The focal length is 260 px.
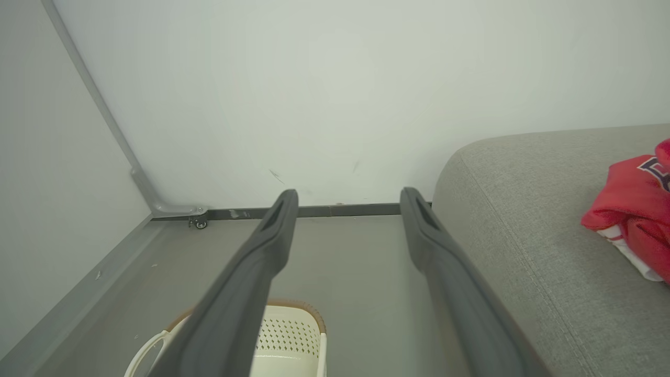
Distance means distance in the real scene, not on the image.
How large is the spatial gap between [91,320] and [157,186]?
19.08 inches

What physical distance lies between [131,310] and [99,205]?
0.344 meters

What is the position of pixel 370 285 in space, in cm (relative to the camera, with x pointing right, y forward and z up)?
(9.6, 70.2, -20.9)

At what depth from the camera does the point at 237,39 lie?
0.647 m

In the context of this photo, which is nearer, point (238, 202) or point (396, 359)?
point (396, 359)

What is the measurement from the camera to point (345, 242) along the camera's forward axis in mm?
843

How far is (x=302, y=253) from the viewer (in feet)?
2.728

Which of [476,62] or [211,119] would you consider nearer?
[476,62]

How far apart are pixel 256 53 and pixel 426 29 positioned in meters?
0.416

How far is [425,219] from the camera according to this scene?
98 mm

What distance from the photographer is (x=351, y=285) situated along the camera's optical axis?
2.339 feet

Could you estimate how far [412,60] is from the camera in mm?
617

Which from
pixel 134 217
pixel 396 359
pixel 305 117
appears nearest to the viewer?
pixel 396 359

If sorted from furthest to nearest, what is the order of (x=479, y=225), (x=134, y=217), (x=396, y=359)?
(x=134, y=217) → (x=396, y=359) → (x=479, y=225)

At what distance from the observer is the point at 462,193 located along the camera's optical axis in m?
0.446

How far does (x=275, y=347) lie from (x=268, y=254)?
0.596 m

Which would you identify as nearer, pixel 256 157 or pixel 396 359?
pixel 396 359

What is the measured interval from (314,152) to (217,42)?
0.375 meters

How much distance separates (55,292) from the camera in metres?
0.660

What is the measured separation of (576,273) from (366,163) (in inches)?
23.95

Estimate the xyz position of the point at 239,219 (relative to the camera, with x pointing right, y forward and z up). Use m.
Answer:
(-0.369, 1.010, -0.045)

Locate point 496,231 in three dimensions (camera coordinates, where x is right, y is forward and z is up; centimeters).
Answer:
(21.3, 34.1, -3.1)

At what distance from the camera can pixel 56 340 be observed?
0.646 metres
